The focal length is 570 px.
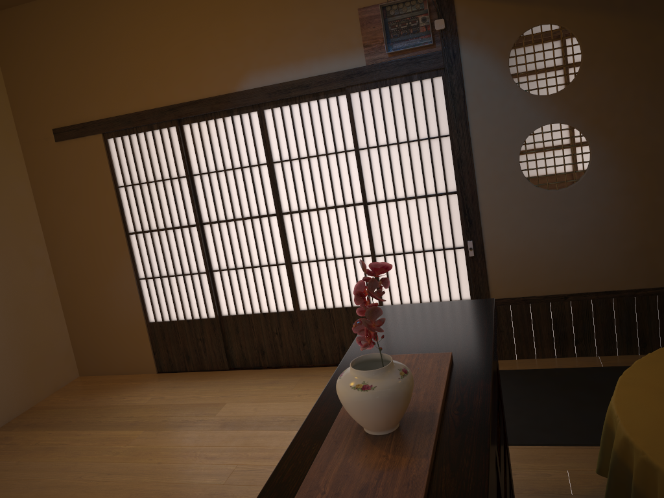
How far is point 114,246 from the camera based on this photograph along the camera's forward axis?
4653mm

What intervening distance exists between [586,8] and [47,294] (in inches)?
178

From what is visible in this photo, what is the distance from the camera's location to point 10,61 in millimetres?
4557

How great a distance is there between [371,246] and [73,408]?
2579 millimetres

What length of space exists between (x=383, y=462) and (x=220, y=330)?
11.3ft

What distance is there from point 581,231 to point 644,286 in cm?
52

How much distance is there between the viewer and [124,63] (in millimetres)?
4286

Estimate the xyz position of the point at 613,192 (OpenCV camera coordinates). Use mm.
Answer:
(1735, -248, 3548)

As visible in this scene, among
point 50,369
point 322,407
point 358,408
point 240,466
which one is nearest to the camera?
point 358,408

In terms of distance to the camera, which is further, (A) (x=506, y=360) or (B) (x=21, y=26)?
(B) (x=21, y=26)

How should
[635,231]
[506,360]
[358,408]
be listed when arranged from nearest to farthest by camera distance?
[358,408], [635,231], [506,360]

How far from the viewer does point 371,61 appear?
3780 millimetres

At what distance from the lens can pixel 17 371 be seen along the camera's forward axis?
4443 mm

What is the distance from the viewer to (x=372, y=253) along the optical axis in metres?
4.08

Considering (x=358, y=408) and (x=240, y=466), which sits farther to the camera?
(x=240, y=466)

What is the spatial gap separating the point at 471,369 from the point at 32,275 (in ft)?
13.5

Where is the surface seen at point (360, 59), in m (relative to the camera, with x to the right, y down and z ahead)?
(0.19, -1.14, 3.80)

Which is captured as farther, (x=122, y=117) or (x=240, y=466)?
(x=122, y=117)

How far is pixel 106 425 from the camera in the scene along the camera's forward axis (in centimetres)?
398

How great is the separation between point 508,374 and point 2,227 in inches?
153

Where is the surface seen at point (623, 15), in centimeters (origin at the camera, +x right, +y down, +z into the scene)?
(169, -126, 334)

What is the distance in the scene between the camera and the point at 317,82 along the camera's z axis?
391 centimetres

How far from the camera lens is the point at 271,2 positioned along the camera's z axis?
153 inches
